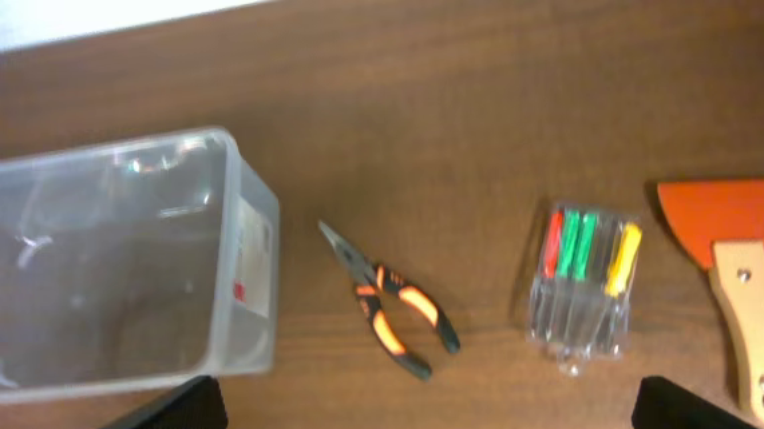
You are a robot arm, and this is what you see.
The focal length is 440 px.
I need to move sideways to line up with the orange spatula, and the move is 23 centimeters right.
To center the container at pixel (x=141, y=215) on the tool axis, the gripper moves 29 centimeters left and 9 centimeters down.
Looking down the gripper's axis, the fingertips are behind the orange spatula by 24 centimeters.
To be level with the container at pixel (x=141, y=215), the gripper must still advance 33 centimeters.
